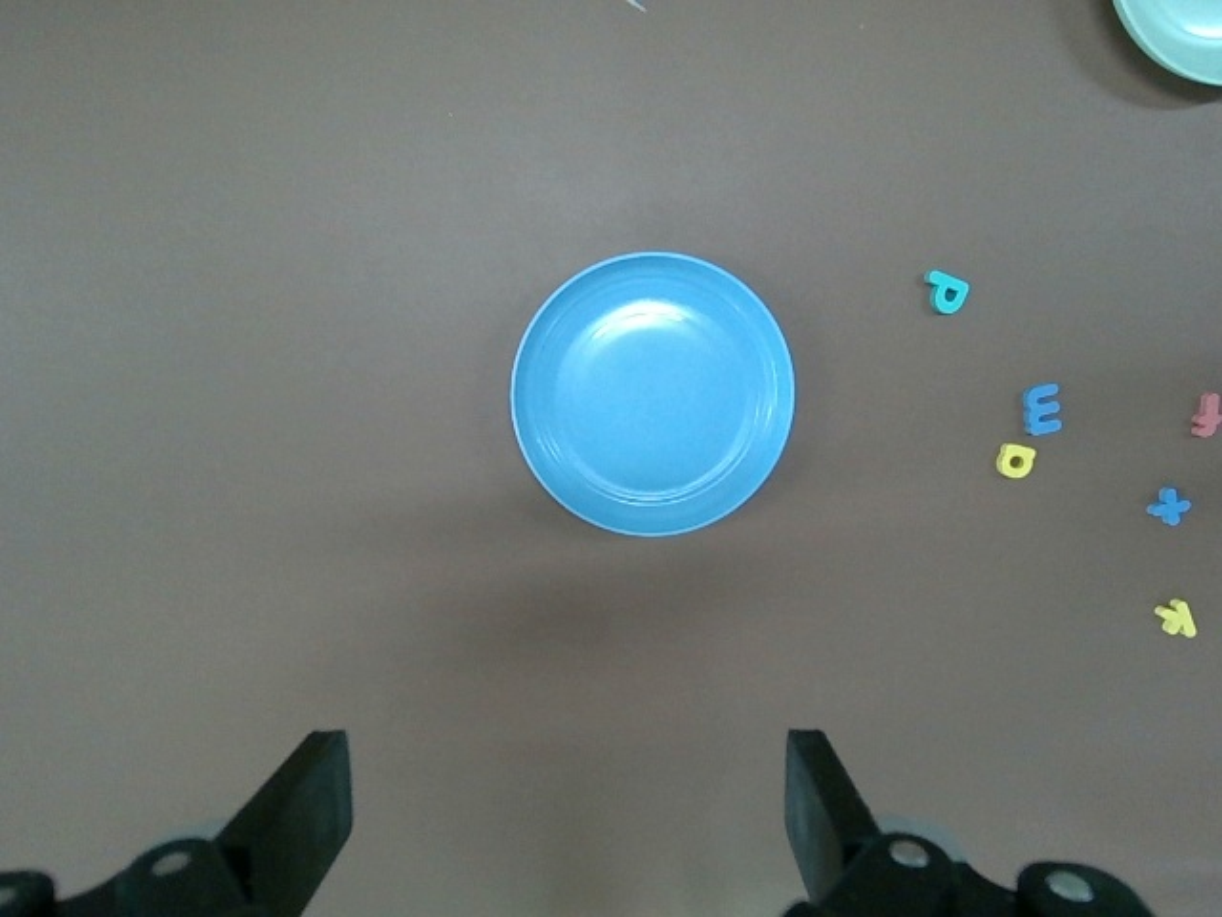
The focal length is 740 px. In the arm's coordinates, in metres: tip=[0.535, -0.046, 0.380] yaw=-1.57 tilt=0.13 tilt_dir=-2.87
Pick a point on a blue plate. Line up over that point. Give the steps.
Blue plate: at (652, 394)
Spot straight below the gripper: (584, 444)
Offset right in the picture ≈ 0.049 m
Offset up in the picture ≈ 0.035 m
Picture right, in the arm's axes = (cos(yaw), sin(yaw)) = (cos(-1.57), sin(-1.57)) = (0.001, -1.000)
Picture up, in the arm's axes = (-sin(yaw), cos(yaw)) = (1.000, 0.001)
Move = offset right × picture right + offset up × picture up = 0.049 × (0.001, -1.000) + 0.035 × (1.000, 0.001) = (0.035, -0.049) m
Goal = tip + move = (0.535, -0.046) + (0.035, -0.049) = (0.570, -0.095) m
Distance to move = √(0.035² + (-0.049)²) = 0.060 m
Lined up before moving (within 0.02 m)? 0.060 ≥ 0.02, so no
